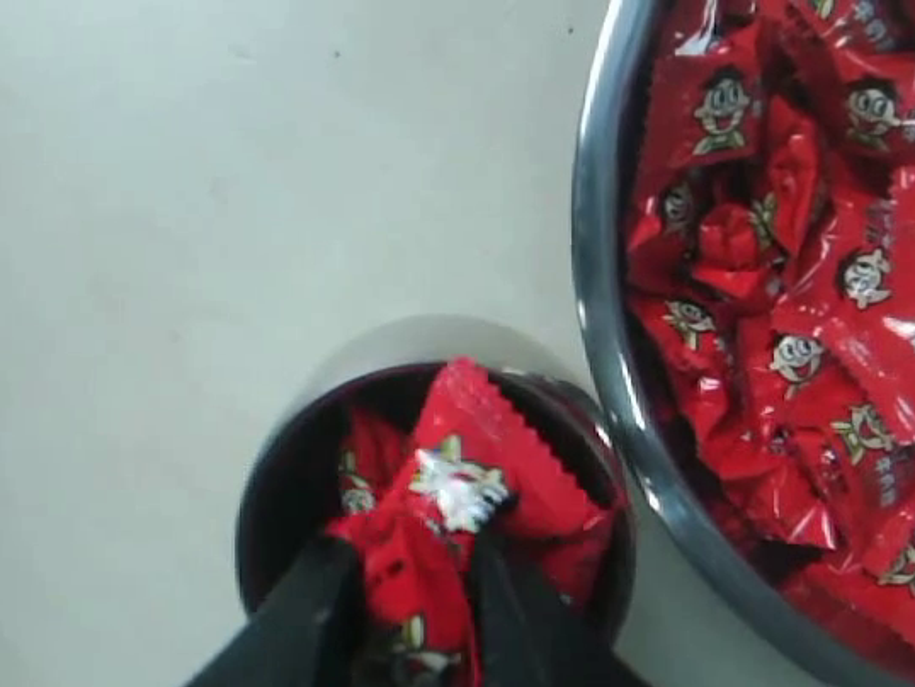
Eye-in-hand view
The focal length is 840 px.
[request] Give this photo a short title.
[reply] Gripper Picking Wrapped Candies
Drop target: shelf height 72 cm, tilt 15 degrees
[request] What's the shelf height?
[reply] 72 cm
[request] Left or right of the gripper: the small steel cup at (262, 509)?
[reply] left
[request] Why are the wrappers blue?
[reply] The wrappers are actually red, with a cartoon face printed on them.
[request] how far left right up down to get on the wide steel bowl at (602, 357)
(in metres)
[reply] right by 0.040, up by 0.014
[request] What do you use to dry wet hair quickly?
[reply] A hair dryer
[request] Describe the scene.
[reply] A dark gripper reaches over a round container holding a few red wrapped packets with cartoon faces. Next to it, a wide shiny metal bowl is filled with many more of the same packets. Both sit on a pale, plain surface.
